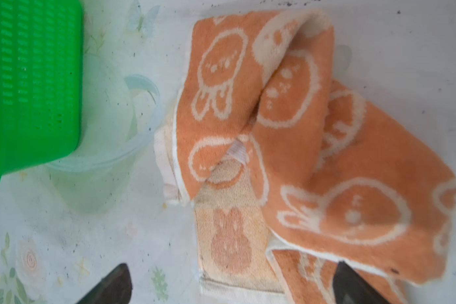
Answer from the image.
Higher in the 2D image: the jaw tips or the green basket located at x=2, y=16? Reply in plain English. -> The green basket located at x=2, y=16 is higher in the 2D image.
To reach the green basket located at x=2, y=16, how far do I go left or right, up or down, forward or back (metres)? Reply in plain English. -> The arm brings its fingertips to the green basket by translating the gripper 0.192 m to the left, 0.097 m up and 0.156 m forward.
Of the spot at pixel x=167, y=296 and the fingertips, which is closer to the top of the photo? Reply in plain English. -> The fingertips are nearer the top of the photo than the spot at pixel x=167, y=296.
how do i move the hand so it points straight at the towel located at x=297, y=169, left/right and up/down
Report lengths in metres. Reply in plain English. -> Aiming the tool tip at the towel without moving forward requires 0.039 m to the right and 0.022 m up.
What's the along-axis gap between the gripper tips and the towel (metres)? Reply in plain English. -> Only counting the approach direction, the towel is forward of the fingertip plane by 0.044 m.
